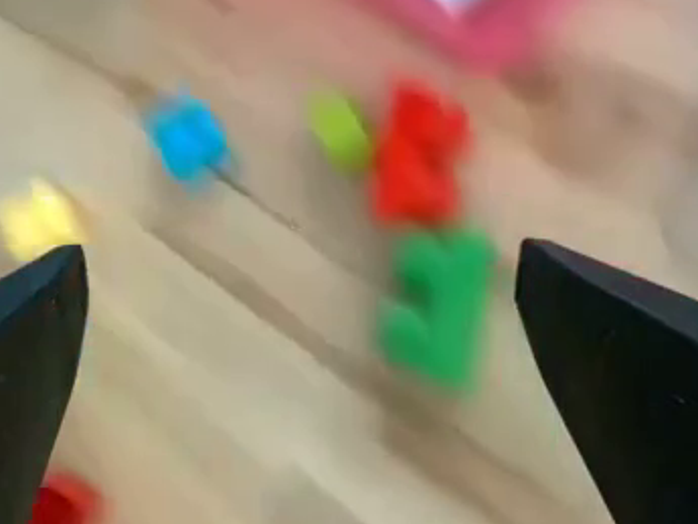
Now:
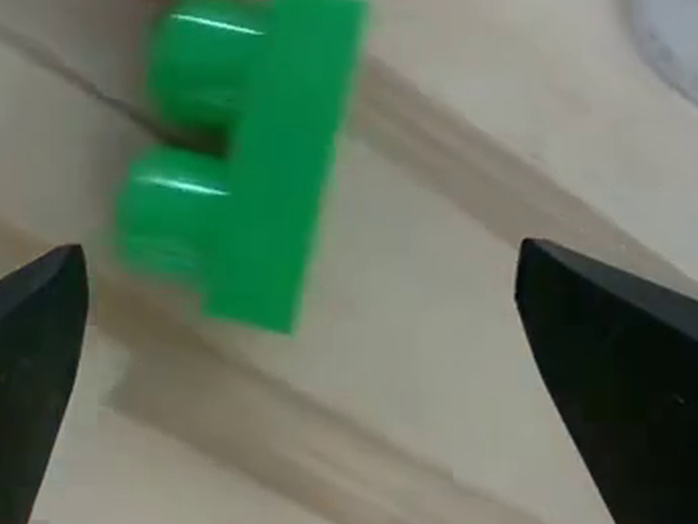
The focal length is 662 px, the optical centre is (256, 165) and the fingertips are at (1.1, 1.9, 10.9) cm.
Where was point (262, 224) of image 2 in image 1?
[446, 338]
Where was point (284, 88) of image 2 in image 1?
[454, 273]
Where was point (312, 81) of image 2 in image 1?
[467, 269]
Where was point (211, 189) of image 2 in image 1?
[422, 324]
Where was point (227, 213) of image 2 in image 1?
[430, 335]
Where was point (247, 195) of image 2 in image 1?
[439, 324]
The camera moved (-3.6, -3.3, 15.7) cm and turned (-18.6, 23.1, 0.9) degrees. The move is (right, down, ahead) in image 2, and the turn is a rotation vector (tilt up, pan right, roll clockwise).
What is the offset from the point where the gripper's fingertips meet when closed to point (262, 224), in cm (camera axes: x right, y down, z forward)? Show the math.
In image 1: (446, 338)
Lens distortion: small
Without the rotation = (446, 338) rotated by (18.6, -23.1, -0.9) degrees = (171, 114)
Shift in y = 114 - 224 = -110 px
Pixels from centre = 114 - 165 = -51 px
Depth = (focal length × move down - pixels from centre × move ahead) / shift = (662 × (-3.3) - (-51) × 15.7) / (-110) = (-2184.6 - (-800.7)) / (-110) = -1383.9 / (-110) = 12.6 cm
Right of the camera = (x - centre x) × depth / focal length = (262 - 256) × 12.6 / 662 = 0.1 cm
Down from the camera = (y - centre y) × depth / focal length = (224 - 165) × 12.6 / 662 = 1.1 cm
Offset = (right, down, depth) - fingertips = (0.1, 1.1, 12.6) - (1.1, 1.9, 10.9) = (-1.0, -0.8, 1.7) cm
If I closed now, would that point be between the fingertips? no
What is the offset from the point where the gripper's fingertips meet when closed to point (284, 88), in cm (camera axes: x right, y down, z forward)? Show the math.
In image 1: (454, 273)
Lens distortion: small
Without the rotation = (454, 273) rotated by (18.6, -23.1, -0.9) degrees = (179, 52)
Shift in x = 179 - 284 = -105 px
Pixels from centre = 179 - 256 = -77 px
Depth = (focal length × move right - pixels from centre × move ahead) / shift = (662 × (-3.6) - (-77) × 15.7) / (-105) = (-2383.2 - (-1208.9)) / (-105) = -1174.3 / (-105) = 11.2 cm
Right of the camera = (x - centre x) × depth / focal length = (284 - 256) × 11.2 / 662 = 0.5 cm
Down from the camera = (y - centre y) × depth / focal length = (88 - 165) × 11.2 / 662 = -1.3 cm
Offset = (right, down, depth) - fingertips = (0.5, -1.3, 11.2) - (1.1, 1.9, 10.9) = (-0.6, -3.2, 0.3) cm
If I closed now, would that point be between the fingertips? no
